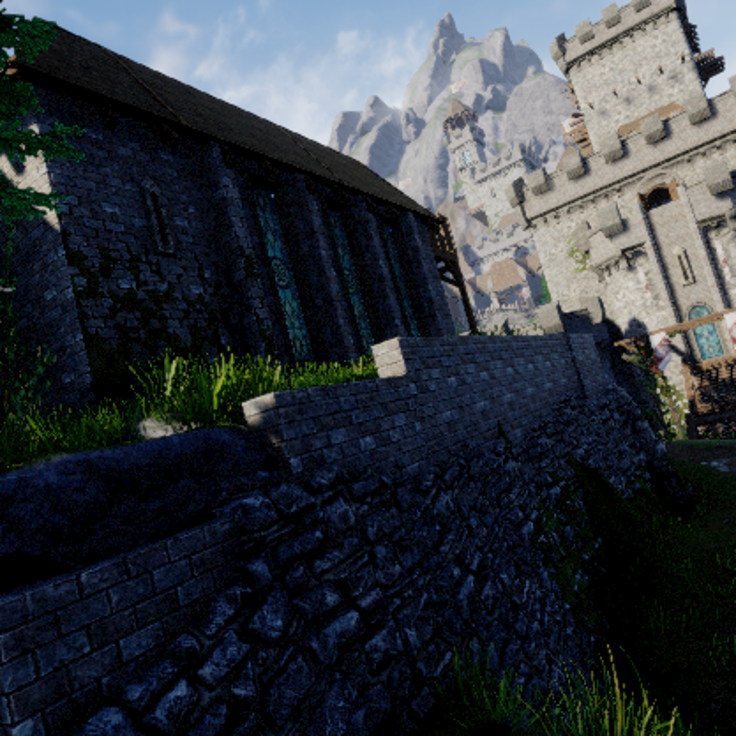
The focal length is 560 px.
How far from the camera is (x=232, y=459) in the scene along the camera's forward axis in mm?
5809

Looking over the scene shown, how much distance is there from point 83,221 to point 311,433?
21.8 ft

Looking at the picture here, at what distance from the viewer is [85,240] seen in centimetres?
1011

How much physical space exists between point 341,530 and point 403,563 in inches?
46.2

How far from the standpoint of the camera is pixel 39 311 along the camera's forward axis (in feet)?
33.6

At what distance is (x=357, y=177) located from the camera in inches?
770

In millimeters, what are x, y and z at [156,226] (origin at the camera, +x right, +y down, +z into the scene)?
(-4236, -2828, 11375)

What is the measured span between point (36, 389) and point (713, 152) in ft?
153

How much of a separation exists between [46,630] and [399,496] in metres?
4.49

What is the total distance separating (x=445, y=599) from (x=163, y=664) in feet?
13.1

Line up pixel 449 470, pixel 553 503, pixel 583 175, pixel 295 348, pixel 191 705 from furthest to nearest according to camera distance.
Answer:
1. pixel 583 175
2. pixel 295 348
3. pixel 553 503
4. pixel 449 470
5. pixel 191 705

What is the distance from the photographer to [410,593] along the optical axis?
6767mm

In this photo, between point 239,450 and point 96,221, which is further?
point 96,221

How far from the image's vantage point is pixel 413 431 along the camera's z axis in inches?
331

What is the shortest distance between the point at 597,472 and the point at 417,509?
854cm

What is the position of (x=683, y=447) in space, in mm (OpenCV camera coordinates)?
(13584, 3412, 24096)

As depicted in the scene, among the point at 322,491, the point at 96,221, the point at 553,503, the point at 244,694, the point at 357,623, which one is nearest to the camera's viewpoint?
the point at 244,694

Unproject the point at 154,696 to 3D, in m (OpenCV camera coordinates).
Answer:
(-1.55, 2.39, 4.12)

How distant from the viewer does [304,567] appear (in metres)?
5.65

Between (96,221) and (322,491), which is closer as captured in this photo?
(322,491)

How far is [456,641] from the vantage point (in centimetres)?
701

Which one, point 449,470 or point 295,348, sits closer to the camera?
point 449,470

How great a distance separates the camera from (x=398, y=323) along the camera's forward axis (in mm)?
17591
